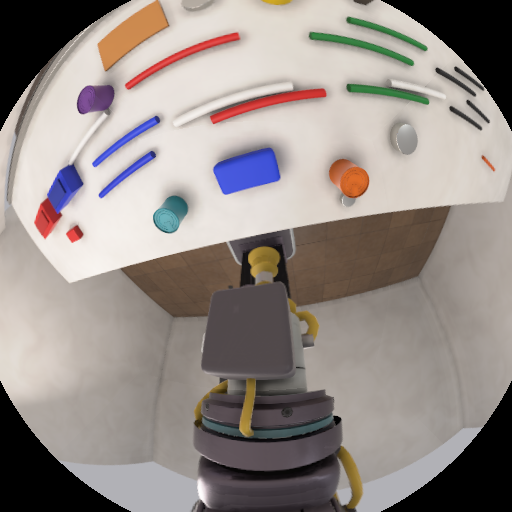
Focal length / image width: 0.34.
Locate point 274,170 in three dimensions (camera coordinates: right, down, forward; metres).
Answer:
(0.031, -0.143, 0.262)

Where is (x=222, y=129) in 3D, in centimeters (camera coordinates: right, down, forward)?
(-5.9, -22.4, 24.2)

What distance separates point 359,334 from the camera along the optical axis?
5.882 ft

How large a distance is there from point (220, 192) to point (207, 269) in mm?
1558

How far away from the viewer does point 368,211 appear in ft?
1.15

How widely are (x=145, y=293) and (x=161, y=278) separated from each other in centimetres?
65.9

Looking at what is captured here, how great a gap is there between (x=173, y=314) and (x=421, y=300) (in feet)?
13.58

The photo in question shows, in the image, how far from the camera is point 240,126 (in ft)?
0.79

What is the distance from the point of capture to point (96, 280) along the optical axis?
1419mm

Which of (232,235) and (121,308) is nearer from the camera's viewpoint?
(232,235)

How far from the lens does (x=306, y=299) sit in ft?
7.32

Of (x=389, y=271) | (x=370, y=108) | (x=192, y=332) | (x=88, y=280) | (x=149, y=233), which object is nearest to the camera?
(x=370, y=108)

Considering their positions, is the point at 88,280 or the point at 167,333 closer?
the point at 88,280

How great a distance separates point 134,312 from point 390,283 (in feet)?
12.55

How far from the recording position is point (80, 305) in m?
1.12

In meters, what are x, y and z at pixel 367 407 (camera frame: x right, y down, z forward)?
(1.273, 1.729, 1.102)

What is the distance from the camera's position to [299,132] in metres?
0.24

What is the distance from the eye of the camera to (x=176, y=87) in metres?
0.17

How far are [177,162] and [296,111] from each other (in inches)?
9.57

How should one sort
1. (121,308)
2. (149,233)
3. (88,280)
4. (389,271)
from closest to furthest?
(149,233) < (88,280) < (121,308) < (389,271)

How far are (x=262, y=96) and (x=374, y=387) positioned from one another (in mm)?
2507

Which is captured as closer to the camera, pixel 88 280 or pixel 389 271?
pixel 88 280

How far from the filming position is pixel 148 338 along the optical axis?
2036mm
